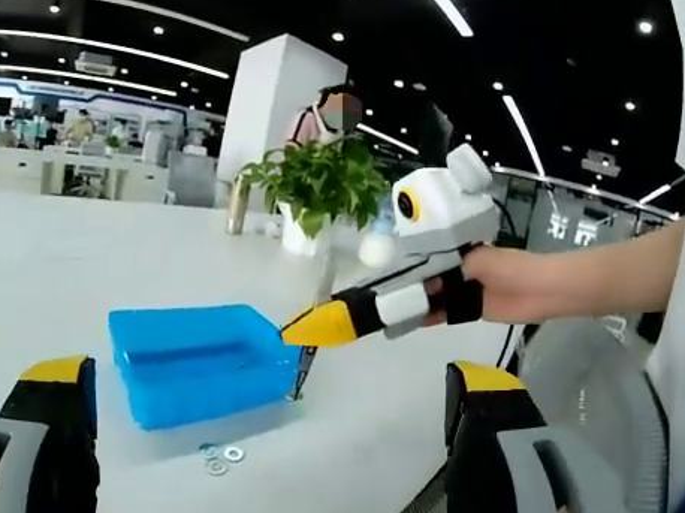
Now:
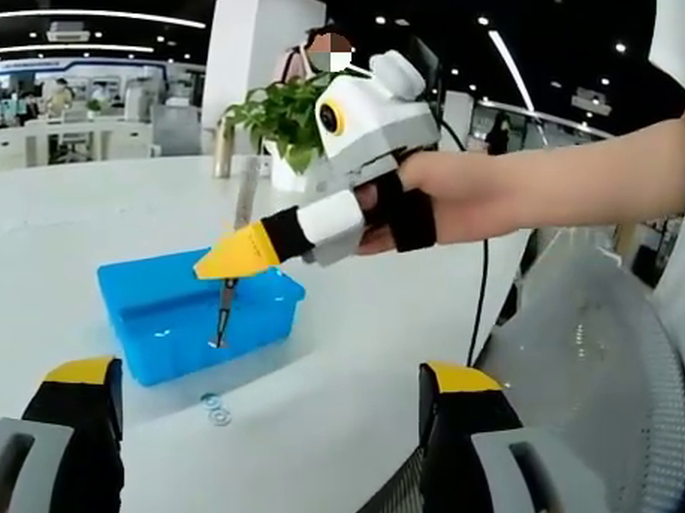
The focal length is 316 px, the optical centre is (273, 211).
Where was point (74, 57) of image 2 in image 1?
[98, 90]
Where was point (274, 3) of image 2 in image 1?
[297, 61]
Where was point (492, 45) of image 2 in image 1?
[506, 110]
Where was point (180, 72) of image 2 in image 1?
[200, 120]
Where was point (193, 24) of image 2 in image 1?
[217, 74]
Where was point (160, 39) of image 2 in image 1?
[184, 85]
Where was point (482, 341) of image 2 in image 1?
hidden
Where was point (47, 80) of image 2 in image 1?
[70, 108]
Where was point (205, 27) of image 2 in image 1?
[229, 78]
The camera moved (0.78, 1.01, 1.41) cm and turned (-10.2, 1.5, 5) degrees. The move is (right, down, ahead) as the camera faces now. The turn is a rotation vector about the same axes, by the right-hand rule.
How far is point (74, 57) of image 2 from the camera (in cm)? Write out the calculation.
Same point in image 1: (98, 90)
Lens distortion: too large to triangulate
Depth ≈ 385.1 cm
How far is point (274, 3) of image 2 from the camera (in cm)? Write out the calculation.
Same point in image 1: (297, 61)
Lens distortion: too large to triangulate
Depth ≈ 270.7 cm
